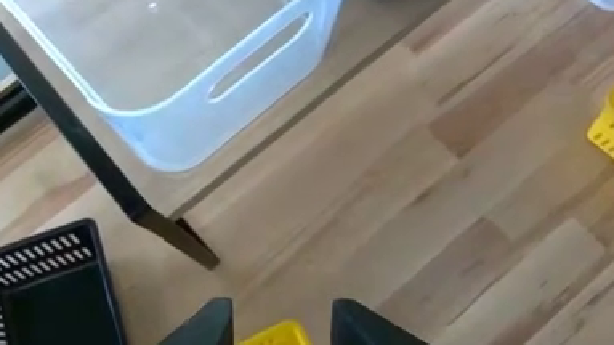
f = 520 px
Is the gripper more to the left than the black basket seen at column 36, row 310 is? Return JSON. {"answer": false}
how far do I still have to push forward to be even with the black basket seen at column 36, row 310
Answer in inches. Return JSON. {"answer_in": 10.5}
